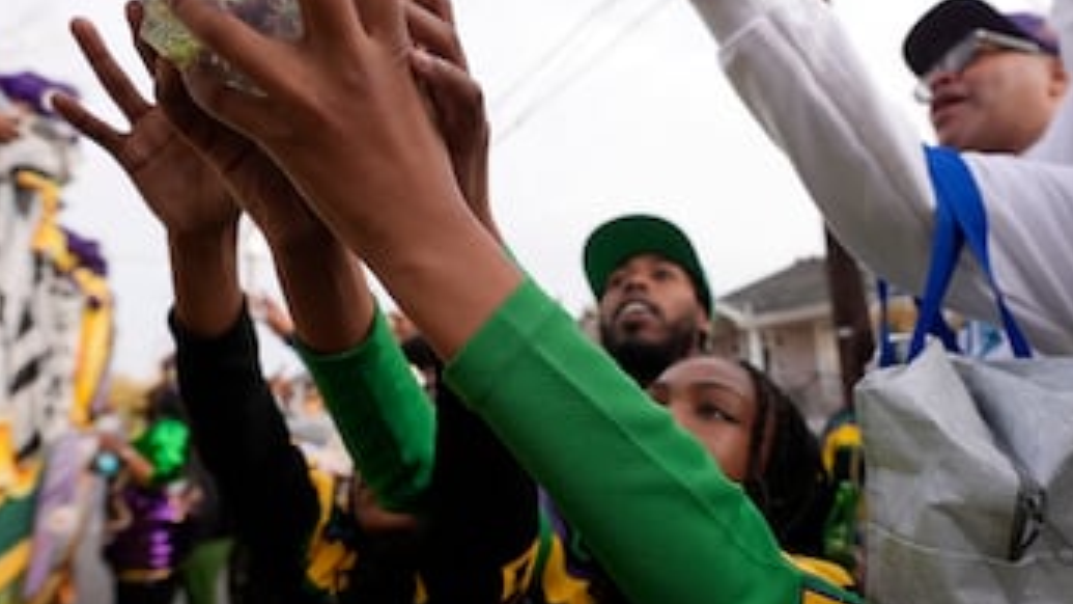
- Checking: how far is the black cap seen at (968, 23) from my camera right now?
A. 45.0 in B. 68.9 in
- A
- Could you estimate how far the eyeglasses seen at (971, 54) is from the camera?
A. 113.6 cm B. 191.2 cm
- A
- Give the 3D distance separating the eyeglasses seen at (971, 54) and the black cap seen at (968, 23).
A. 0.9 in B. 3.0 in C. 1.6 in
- C
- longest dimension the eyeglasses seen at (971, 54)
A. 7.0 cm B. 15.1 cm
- B
